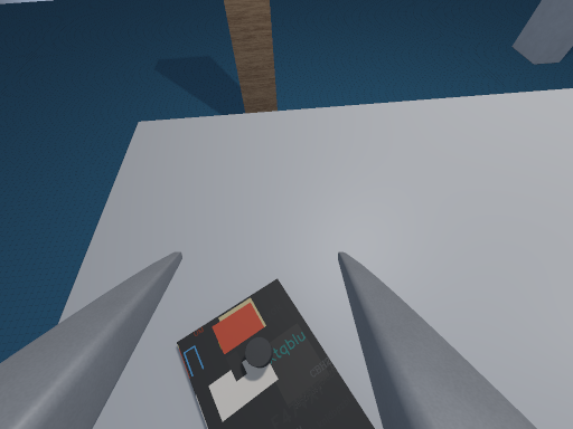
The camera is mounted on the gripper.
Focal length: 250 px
Along the optical axis, what's the offset from the cylinder at pixel (259, 352) to the spot at pixel (100, 181)? (Unit: cm) Leave out the unit. -> 125.6
Is it more than 46 centimeters from the camera to the book at pixel (275, 387)? (Y/N) -> N
How far away from the viewer does the spot at pixel (481, 253) sit? (Unit: cm) Leave out the unit. -> 35.6
Need depth of the spot at pixel (318, 261) from the camera. (Unit: cm) Leave out the unit. -> 35.8
So how far away from us is the spot at pixel (292, 91) in this picture? (Unit: cm) Leave out the unit. -> 198.9
Tell me which of the spot at pixel (11, 163) and the spot at pixel (223, 321) sits nearer to the lens. -> spot at pixel (223, 321)
What is the distance between the camera and the spot at pixel (415, 174)? (Unit: cm) Leave out the unit. -> 44.1
how far is the book at pixel (275, 387) from the cylinder at pixel (259, 352) in real life
(Unit: cm) Leave out the unit. -> 4.2
